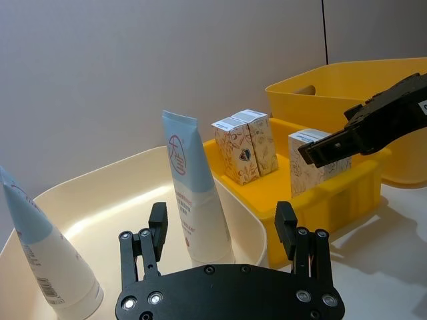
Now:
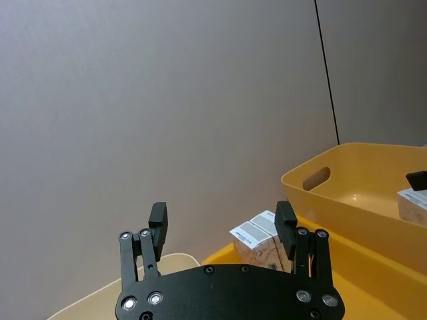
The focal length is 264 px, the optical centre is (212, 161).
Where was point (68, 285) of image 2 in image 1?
[68, 163]
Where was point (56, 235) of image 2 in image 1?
[56, 115]
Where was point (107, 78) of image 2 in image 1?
out of view
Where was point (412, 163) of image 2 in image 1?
[390, 75]
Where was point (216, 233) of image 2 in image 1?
[202, 135]
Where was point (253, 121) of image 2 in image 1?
[241, 28]
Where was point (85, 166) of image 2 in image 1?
[80, 52]
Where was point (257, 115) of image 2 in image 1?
[245, 23]
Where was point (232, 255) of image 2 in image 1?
[213, 148]
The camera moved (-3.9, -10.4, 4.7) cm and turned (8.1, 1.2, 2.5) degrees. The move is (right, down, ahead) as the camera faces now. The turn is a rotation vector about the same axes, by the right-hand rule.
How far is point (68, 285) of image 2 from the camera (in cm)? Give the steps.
In image 1: (68, 163)
Lens distortion: small
Corrected for the turn = (68, 163) rotated by (-8.1, -1.2, -2.5) degrees = (60, 207)
Shift in y = 207 - 285 = -78 px
Pixels from centre = 207 - 161 = 46 px
Depth = (focal length × move down - pixels from centre × move ahead) / shift = (264 × (-10.4) - 46 × 4.7) / (-78) = (-2745.6 - 216.2) / (-78) = -2961.8 / (-78) = 38.0 cm
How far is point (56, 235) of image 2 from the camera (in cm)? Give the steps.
In image 1: (56, 115)
Lens distortion: small
Corrected for the turn = (56, 115) rotated by (-8.1, -1.2, -2.5) degrees = (49, 159)
Shift in y = 159 - 235 = -76 px
Pixels from centre = 159 - 161 = -2 px
Depth = (focal length × move down - pixels from centre × move ahead) / shift = (264 × (-10.4) - (-2) × 4.7) / (-76) = (-2745.6 - (-9.4)) / (-76) = -2736.2 / (-76) = 36.0 cm
